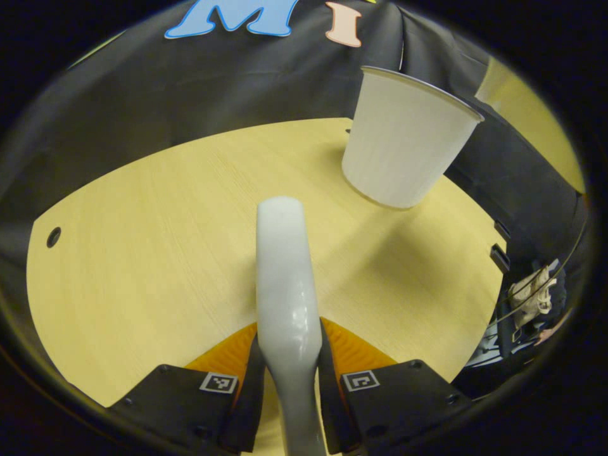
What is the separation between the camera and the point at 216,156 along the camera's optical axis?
1.130ft

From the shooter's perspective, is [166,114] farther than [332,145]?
No

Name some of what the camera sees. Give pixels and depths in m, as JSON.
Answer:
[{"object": "white broom handle", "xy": [283, 278], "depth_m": 0.121}, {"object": "table", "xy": [149, 253], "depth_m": 0.205}, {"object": "bin", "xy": [405, 139], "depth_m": 0.236}]

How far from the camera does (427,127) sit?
202mm

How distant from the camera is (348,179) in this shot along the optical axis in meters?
0.363

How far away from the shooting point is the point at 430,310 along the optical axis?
23.2 cm

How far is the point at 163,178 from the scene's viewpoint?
0.287m

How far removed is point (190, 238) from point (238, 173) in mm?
155

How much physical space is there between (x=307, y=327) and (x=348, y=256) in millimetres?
169

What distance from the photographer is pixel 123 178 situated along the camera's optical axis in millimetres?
268

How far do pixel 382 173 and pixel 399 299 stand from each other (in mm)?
217

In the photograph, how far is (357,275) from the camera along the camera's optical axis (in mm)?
250

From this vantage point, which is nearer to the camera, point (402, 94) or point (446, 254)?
point (402, 94)

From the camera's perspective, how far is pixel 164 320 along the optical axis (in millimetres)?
164

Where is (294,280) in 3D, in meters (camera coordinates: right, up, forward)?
(-0.005, -0.037, 0.121)

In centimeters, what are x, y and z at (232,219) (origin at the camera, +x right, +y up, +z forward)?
(-9.8, 1.4, 26.4)

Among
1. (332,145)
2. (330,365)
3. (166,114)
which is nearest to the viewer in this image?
(330,365)

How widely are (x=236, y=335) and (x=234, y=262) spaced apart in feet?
0.414
